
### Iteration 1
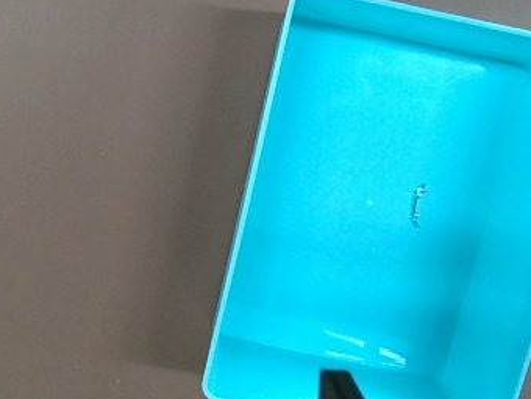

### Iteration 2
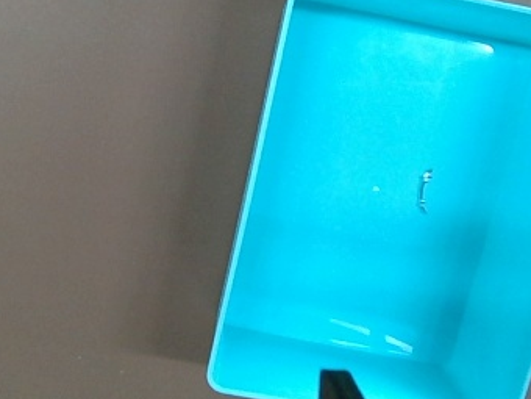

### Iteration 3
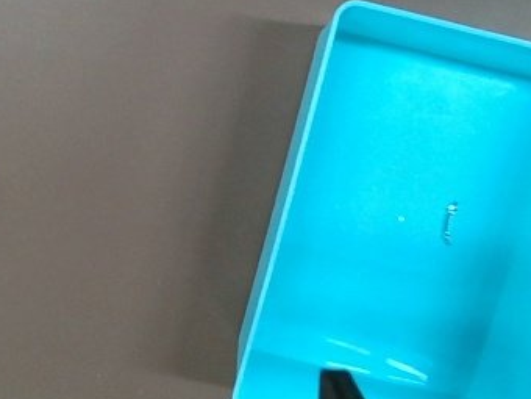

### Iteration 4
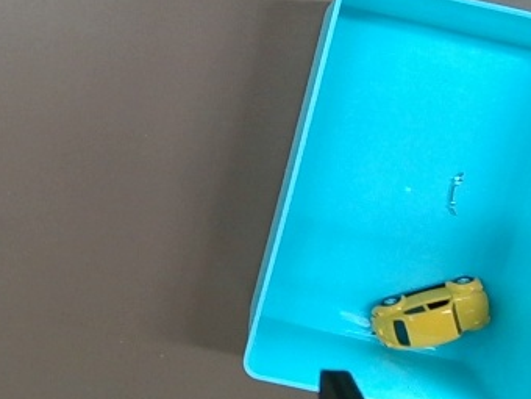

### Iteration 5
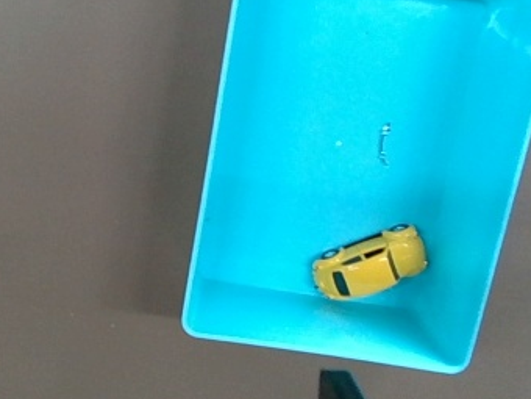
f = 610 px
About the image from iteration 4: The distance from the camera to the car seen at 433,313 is 57.0 centimeters.
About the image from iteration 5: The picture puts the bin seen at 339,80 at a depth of 56.4 centimeters.
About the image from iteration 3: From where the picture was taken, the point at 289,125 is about 53.7 centimeters away.
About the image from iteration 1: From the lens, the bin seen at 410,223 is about 57.3 centimeters away.
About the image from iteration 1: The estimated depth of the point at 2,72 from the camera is 50.4 centimeters.
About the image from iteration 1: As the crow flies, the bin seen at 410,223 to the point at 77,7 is 35.5 centimeters.
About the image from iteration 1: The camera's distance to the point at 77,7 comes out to 50.0 centimeters.
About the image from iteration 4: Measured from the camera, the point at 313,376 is 51.2 centimeters away.
